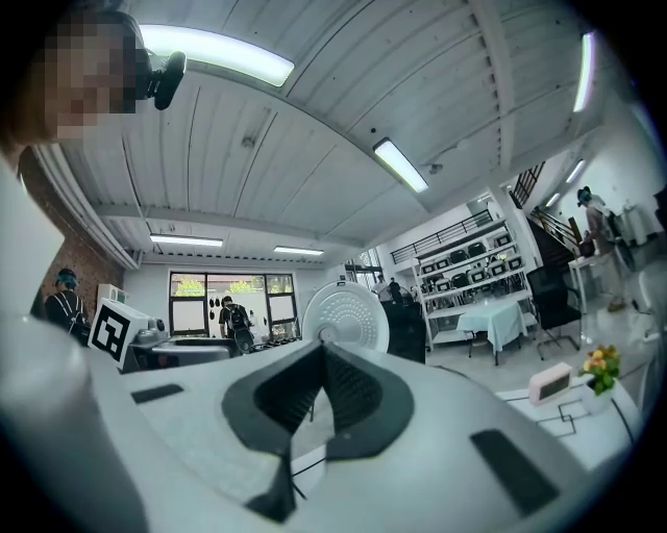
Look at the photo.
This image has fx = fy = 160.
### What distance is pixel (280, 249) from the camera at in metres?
3.09 metres

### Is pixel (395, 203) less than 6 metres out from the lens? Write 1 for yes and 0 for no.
1

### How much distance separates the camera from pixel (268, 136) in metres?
1.27 metres

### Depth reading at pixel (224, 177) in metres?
1.59 metres

